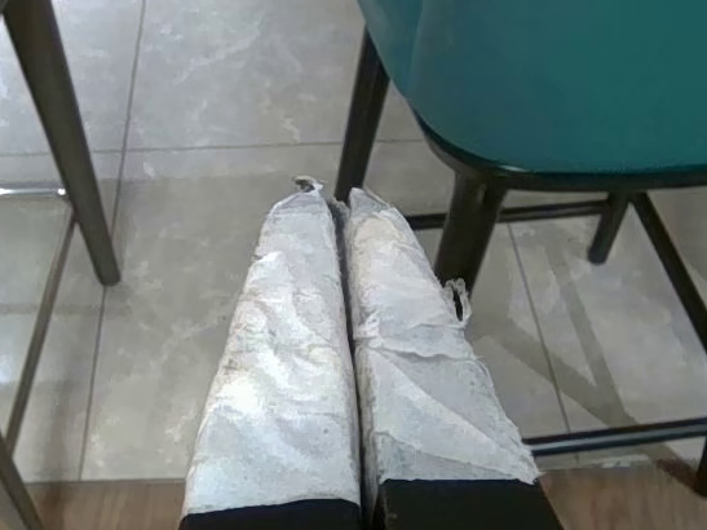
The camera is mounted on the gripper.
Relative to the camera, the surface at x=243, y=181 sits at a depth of one hundred thirty-eight centimetres.
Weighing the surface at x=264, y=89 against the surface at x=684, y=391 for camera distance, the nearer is the surface at x=684, y=391.
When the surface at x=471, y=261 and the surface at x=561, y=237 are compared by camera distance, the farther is the surface at x=561, y=237.
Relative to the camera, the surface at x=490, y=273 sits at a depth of one hundred twenty-seven centimetres.
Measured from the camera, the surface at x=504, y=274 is one hundred twenty-seven centimetres away.
